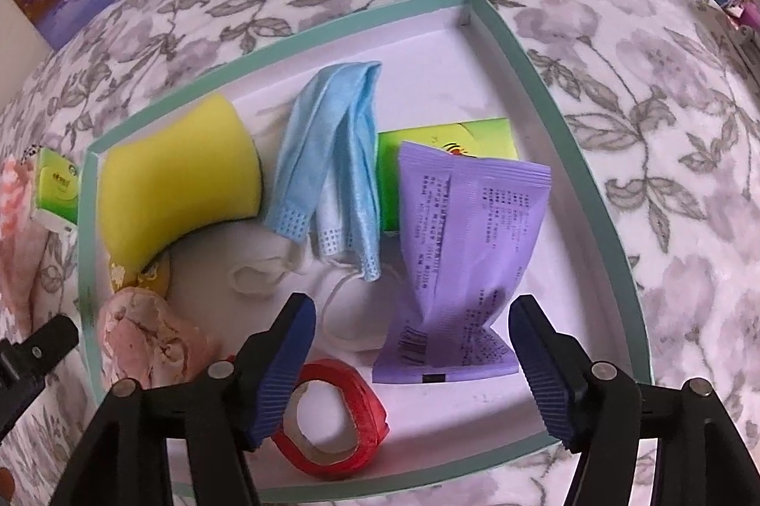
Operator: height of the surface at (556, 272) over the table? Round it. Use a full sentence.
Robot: The surface at (556, 272) is 0 inches above the table.
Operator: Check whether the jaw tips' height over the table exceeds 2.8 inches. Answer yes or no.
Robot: no
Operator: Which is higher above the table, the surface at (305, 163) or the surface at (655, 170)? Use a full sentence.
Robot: The one that's higher is the surface at (305, 163).
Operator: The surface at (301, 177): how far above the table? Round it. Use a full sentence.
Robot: The surface at (301, 177) is 2 inches above the table.
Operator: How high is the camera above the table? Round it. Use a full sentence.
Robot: The lens's height over the table is 7 inches.
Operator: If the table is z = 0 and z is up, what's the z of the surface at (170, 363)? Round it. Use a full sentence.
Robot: Relative to the table, the height of the surface at (170, 363) is 1 inch.
